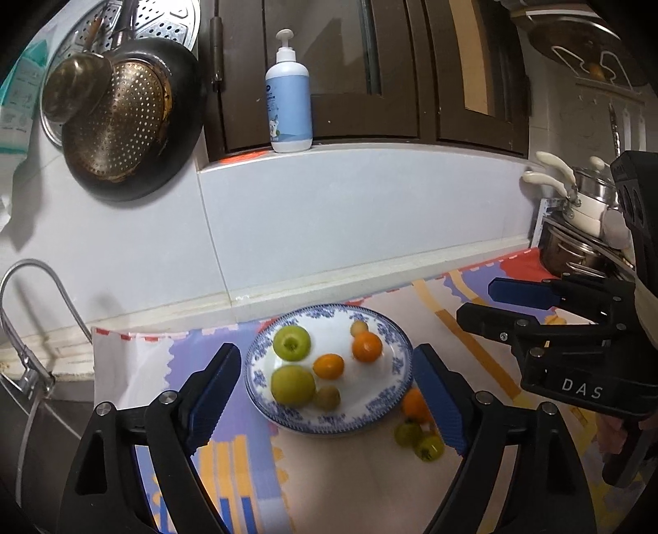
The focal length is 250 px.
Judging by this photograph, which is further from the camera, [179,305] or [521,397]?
[179,305]

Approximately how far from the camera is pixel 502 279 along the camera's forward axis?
5.89 inches

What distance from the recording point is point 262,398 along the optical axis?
263 millimetres

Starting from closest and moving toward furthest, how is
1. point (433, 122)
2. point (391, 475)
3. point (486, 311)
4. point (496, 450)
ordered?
point (496, 450) → point (486, 311) → point (391, 475) → point (433, 122)

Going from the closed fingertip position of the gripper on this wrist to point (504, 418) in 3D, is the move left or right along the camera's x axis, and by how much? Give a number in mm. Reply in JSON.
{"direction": "right", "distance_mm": 57}

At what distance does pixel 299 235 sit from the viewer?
0.360 metres

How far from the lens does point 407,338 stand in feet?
1.069

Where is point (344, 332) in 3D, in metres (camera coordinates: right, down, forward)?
(0.026, 0.077, 0.363)

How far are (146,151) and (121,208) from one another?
10.8 centimetres

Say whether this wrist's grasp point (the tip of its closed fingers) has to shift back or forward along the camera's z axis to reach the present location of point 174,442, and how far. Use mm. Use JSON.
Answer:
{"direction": "back", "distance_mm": 79}

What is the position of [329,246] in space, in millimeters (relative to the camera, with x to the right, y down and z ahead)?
(6, -49, 382)

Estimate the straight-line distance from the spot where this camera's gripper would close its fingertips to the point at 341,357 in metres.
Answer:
0.177

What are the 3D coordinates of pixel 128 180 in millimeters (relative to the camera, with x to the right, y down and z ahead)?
(-240, -120, 219)

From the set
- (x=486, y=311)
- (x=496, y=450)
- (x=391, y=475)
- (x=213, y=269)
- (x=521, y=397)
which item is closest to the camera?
(x=496, y=450)

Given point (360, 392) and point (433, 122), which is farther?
point (433, 122)

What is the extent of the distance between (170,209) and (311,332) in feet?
0.881

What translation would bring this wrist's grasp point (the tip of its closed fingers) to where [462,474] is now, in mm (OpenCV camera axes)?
(34, 14, -89)

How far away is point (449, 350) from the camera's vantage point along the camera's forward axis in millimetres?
315

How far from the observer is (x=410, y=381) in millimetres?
267

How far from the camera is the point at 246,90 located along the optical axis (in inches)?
11.28

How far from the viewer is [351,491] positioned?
0.174 meters

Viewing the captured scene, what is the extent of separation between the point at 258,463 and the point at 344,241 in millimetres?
323

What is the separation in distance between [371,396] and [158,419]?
0.248 m

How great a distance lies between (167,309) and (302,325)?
0.739 feet

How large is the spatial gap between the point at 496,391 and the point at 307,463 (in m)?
0.240

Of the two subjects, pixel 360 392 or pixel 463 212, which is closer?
pixel 360 392

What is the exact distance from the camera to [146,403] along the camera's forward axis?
25.6 cm
